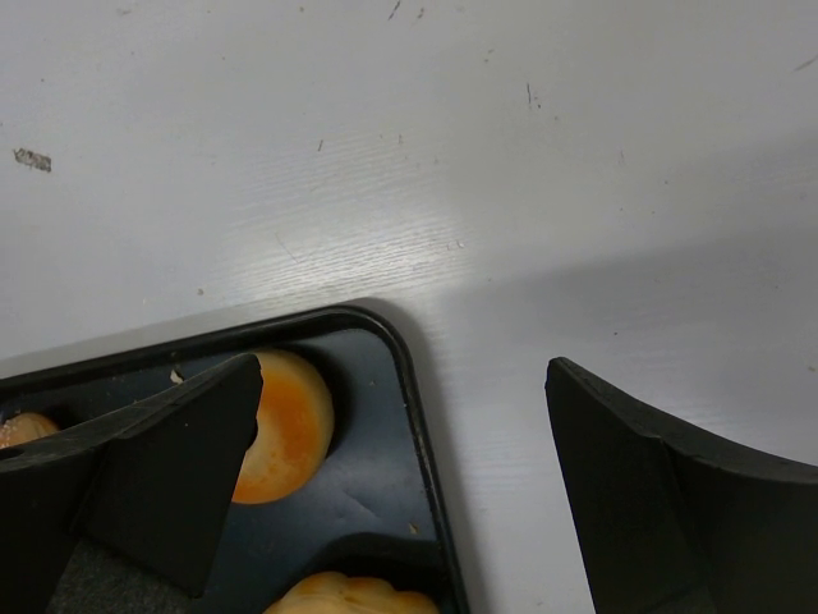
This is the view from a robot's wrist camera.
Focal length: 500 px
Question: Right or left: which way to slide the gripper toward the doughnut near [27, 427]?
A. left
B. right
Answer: A. left

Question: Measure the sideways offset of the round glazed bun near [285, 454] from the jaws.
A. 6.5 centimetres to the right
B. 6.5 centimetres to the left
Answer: B. 6.5 centimetres to the left

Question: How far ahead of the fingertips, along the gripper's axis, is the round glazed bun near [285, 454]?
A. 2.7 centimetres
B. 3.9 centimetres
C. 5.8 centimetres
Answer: A. 2.7 centimetres

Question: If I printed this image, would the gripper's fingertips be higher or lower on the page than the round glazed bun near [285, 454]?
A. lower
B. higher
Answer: B. higher

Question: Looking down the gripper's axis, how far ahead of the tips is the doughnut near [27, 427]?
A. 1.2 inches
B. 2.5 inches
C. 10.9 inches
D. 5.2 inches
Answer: B. 2.5 inches

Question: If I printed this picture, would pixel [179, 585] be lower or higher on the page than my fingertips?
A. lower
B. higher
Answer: A. lower

